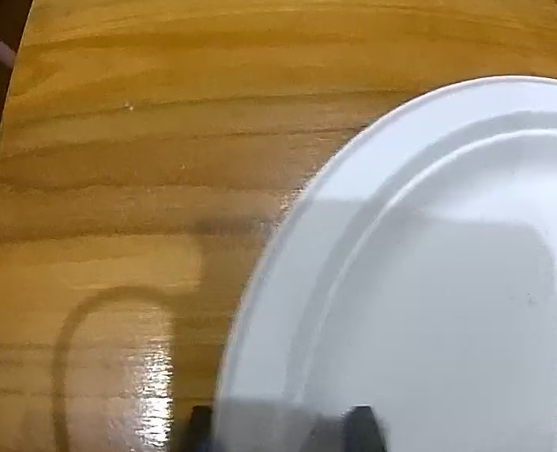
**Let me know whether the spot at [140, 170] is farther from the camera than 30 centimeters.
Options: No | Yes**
No

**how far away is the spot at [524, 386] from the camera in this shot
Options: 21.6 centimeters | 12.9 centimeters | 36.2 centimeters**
12.9 centimeters

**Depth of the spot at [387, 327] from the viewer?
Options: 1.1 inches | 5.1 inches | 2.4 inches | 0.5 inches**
5.1 inches

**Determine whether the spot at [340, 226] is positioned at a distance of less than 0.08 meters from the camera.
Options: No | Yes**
No

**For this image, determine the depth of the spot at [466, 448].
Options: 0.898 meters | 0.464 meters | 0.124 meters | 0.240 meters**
0.124 meters

